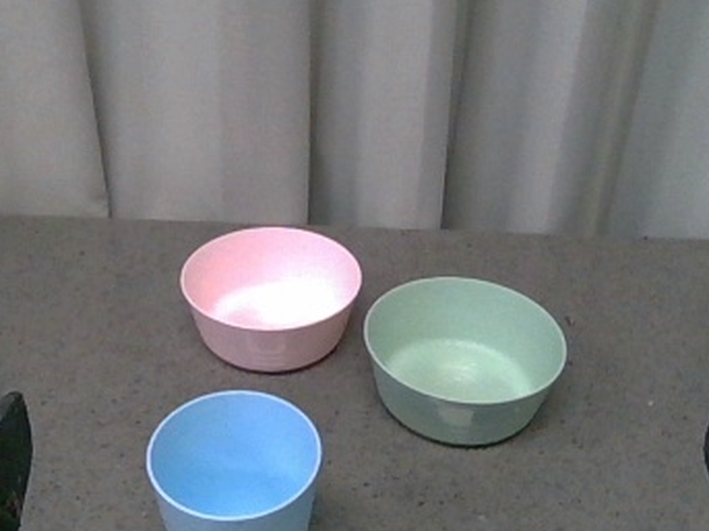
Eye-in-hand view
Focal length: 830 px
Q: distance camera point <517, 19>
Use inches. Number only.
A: 25.3
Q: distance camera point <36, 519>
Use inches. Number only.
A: 16.9
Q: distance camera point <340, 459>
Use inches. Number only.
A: 18.9
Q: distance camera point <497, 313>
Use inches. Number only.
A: 21.6
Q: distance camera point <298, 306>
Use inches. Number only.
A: 23.4
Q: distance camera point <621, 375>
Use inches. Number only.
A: 21.9
